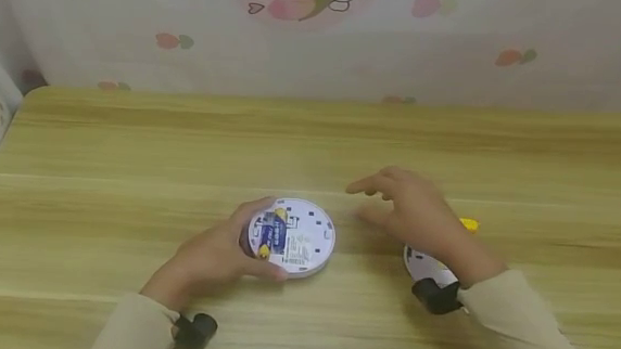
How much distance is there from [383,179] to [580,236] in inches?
10.76

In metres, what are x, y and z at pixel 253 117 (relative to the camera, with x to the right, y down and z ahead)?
(-0.082, -0.092, 0.733)

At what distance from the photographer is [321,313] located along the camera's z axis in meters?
0.586

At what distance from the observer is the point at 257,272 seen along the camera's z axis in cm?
55.3

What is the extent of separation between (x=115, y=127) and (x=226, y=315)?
325 mm

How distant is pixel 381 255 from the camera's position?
0.629m

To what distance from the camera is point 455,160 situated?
717 millimetres

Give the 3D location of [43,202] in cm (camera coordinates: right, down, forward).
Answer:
(-33.0, 4.0, 59.9)

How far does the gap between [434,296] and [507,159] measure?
282mm

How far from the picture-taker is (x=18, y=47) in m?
0.705

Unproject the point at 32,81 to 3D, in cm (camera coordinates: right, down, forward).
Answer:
(-45.1, -16.5, 76.2)

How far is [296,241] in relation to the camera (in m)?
0.588

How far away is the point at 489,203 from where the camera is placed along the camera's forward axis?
0.688m

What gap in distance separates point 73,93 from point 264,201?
1.172 ft

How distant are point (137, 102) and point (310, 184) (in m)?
0.291

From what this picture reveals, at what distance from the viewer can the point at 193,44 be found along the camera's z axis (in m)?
0.642

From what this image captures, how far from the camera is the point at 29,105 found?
0.684 metres
